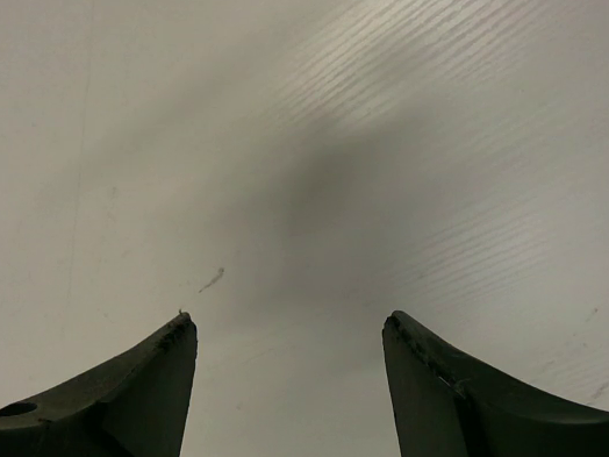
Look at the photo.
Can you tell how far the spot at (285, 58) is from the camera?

approximately 8.0 inches

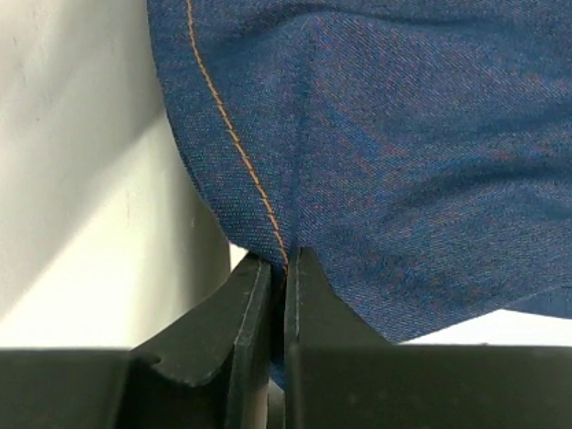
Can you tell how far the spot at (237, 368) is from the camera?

approximately 3.1 inches

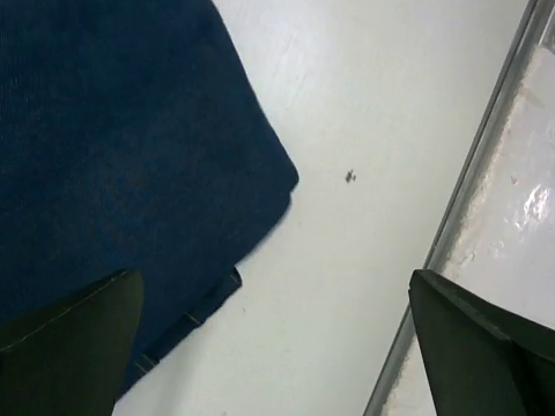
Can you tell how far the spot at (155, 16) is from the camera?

approximately 10.0 inches

